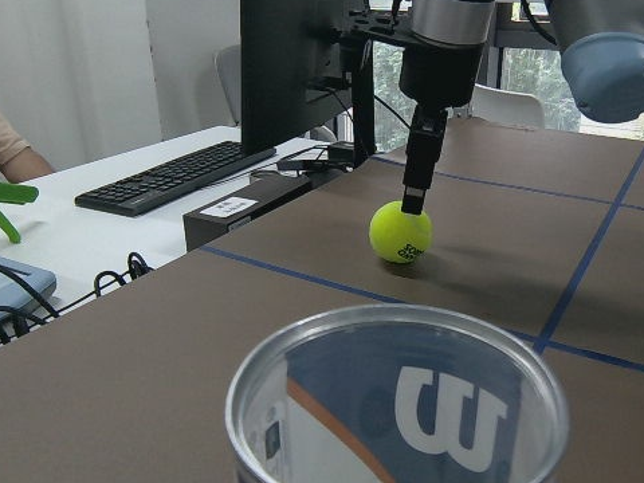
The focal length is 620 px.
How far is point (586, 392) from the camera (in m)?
0.483
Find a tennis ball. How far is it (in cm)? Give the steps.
Position in the image: (399, 234)
Opposite edges: (370, 221), (428, 246)
Size in the image = √((428 - 370)² + (246 - 221)²) = 63 px
Physical size ≈ 6.9 cm
Distance from the camera = focal length · physical size / size in the image = 620 · 6.9 / 63 = 67.9 cm
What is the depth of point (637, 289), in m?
0.644
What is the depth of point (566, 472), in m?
0.406
